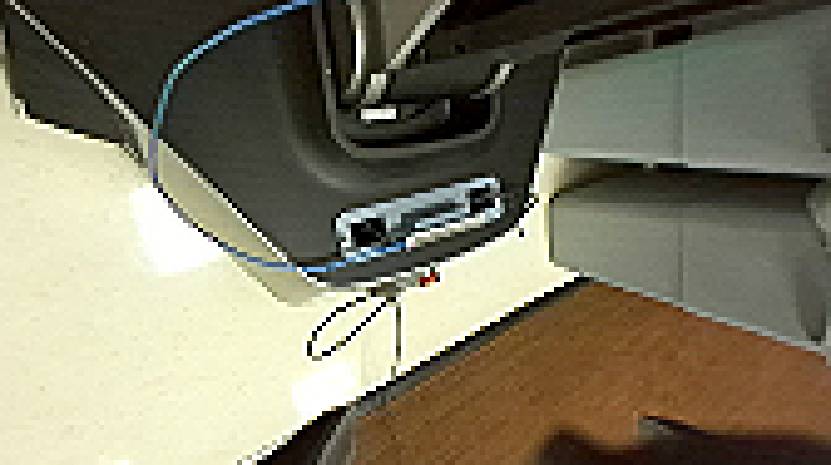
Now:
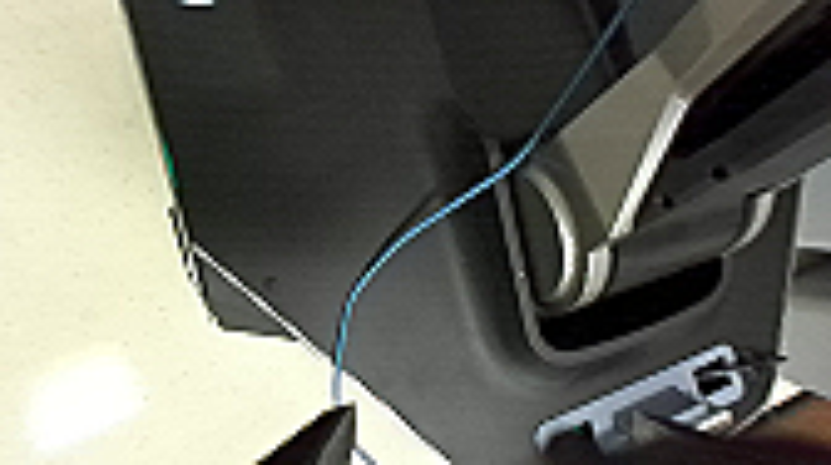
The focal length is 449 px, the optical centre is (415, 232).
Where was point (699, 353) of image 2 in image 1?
[471, 179]
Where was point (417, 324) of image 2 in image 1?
[236, 109]
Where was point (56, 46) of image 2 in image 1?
out of view
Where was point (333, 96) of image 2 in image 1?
out of view
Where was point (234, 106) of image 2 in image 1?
out of view
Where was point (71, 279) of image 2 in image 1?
out of view
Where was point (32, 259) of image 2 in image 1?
out of view
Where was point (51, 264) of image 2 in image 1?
out of view
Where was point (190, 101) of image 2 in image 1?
out of view
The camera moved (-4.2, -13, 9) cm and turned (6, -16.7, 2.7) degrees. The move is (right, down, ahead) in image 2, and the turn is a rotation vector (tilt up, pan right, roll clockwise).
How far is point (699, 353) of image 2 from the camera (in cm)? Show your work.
Match in image 1: (471, 179)
Lens distortion: small
Without the rotation = (471, 179) rotated by (-6, 16.7, -2.7) degrees = (610, 218)
Parallax in y = 218 − 353 = -135 px
Pixels from centre = 218 − 232 = -14 px
Depth = (focal length × move down − pixels from centre × move ahead) ÷ parallax = (449 × (-13) − (-14) × 9) ÷ (-135) = (-5837 − (-126)) ÷ (-135) = -5711 ÷ (-135) = 42.3 cm
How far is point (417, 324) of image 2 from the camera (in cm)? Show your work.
Match in image 1: (236, 109)
Lens distortion: small
Without the rotation = (236, 109) rotated by (-6, 16.7, -2.7) degrees = (374, 170)
Parallax in y = 170 − 324 = -154 px
Pixels from centre = 170 − 232 = -62 px
Depth = (focal length × move down − pixels from centre × move ahead) ÷ parallax = (449 × (-13) − (-62) × 9) ÷ (-154) = (-5837 − (-558)) ÷ (-154) = -5279 ÷ (-154) = 34.3 cm
